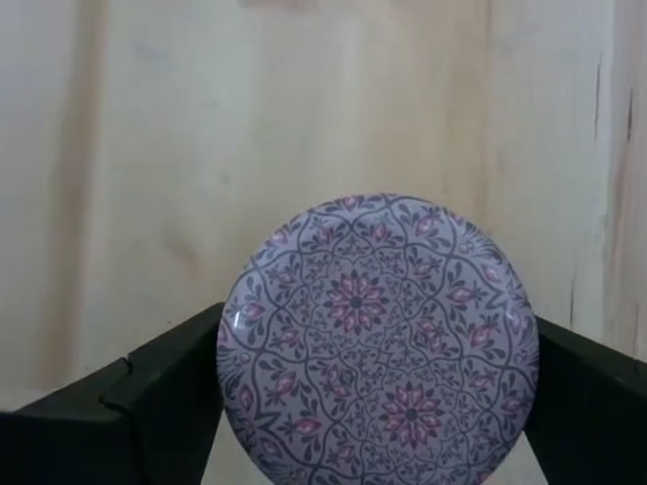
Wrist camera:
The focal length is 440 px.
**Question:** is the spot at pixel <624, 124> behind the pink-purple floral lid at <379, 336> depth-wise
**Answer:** yes

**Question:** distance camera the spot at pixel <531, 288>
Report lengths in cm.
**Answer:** 14.9 centimeters or so.

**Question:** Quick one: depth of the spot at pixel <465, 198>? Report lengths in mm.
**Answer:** 149 millimeters.

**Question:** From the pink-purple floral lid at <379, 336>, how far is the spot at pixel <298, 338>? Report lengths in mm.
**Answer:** I get 15 millimeters.

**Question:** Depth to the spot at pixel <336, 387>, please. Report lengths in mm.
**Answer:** Somewhere near 79 millimeters.

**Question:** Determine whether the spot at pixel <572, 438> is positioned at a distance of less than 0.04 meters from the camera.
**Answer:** no

